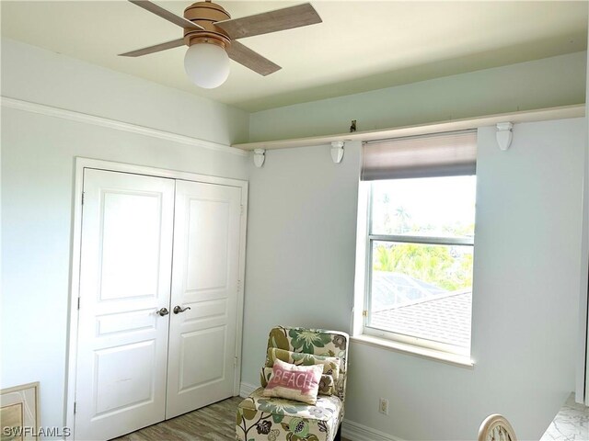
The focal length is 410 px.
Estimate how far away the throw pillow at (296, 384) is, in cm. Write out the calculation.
Edge pixels: (268, 379), (318, 389)
Actual span: about 34.0 cm
Span in pixels = sqrt((318 - 268)^2 + (389 - 379)^2) = 51 px
Distance from the camera = focal length * actual span / span in pixels = 410 * 34.0 / 51 = 273.3 cm
